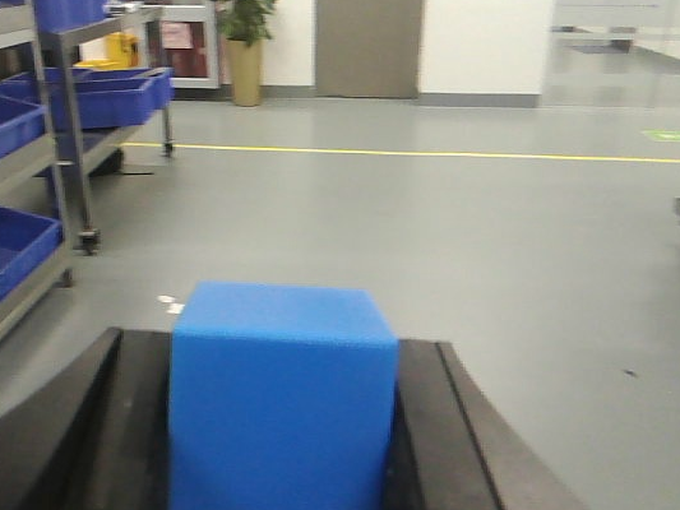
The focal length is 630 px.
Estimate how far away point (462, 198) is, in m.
2.962
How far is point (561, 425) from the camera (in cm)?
157.6
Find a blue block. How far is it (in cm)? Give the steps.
Position in the image: (283, 370)
Opposite edges: (170, 408), (390, 420)
Size in the image = √((390 − 170)² + (420 − 408)²) = 220 px
True size ≈ 3.2 cm
Distance from the camera = focal length × true size / size in the image = 630 × 3.2 / 220 = 9.2 cm
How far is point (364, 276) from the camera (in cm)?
229.8
